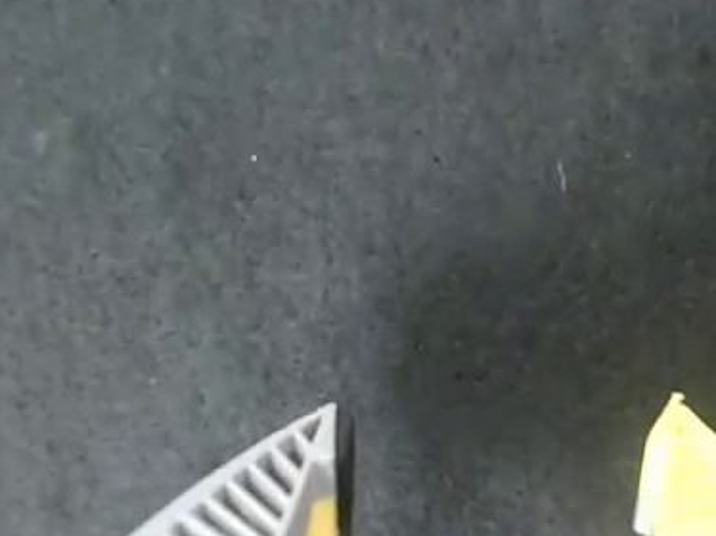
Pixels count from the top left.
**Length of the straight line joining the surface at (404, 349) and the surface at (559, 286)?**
26 mm

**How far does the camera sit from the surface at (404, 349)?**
135 mm

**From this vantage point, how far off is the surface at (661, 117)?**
126 mm

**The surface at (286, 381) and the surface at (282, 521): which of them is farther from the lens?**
The surface at (286, 381)

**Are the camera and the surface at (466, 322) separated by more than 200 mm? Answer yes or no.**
No

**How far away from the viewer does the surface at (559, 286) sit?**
130 mm

